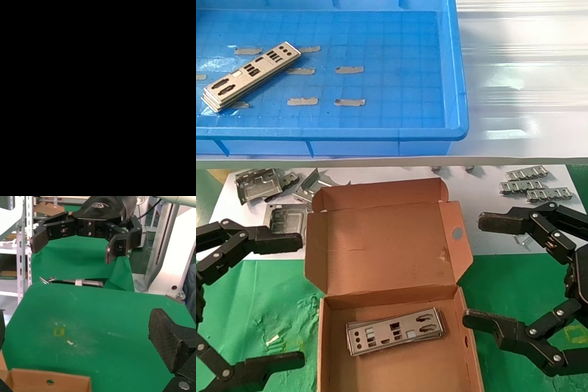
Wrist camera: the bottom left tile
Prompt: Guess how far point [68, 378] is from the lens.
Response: 49.0 centimeters.

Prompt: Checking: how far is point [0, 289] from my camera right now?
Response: 157.0 centimeters.

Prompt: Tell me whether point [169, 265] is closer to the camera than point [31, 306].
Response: No.

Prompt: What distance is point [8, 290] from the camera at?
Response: 157.7 centimeters.

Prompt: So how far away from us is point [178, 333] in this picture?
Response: 13.5 centimeters.

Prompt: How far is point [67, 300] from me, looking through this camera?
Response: 81.9 centimeters.

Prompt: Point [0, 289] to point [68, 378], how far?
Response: 127.7 centimeters.

